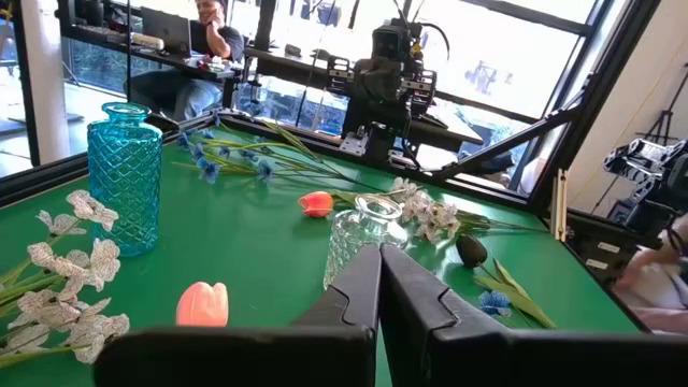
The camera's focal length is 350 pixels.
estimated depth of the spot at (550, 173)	76 centimetres
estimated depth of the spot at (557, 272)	56 centimetres
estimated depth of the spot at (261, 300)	32 centimetres
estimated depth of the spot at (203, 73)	210 centimetres
